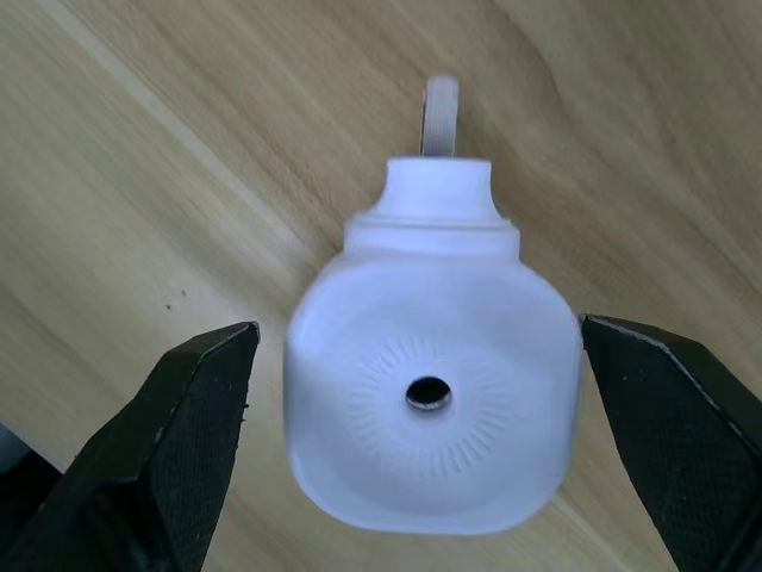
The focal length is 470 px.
How wide should I open the fingers to get around the white mosquito repellent heater in cm? No need to be exact. Number only.
Answer: 5
What's the distance to the white mosquito repellent heater from the camera position in cm? No need to be exact. Number only.
Answer: 9
